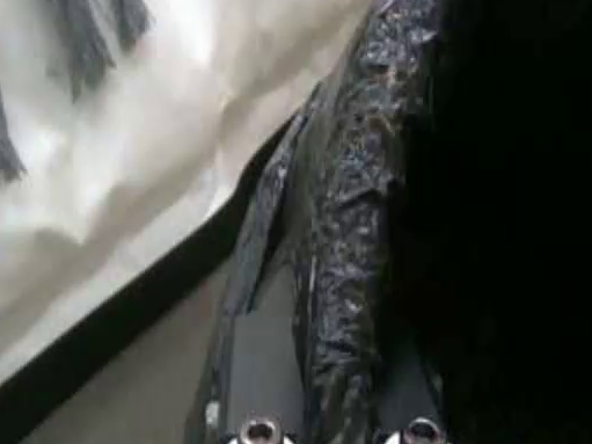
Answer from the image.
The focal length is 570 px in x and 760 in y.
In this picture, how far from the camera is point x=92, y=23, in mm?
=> 311
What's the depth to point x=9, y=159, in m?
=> 0.282
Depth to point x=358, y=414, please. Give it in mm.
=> 91
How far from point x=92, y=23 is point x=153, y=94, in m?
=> 0.047
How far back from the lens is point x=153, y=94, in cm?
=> 34.4
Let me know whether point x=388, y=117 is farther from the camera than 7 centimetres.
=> Yep.
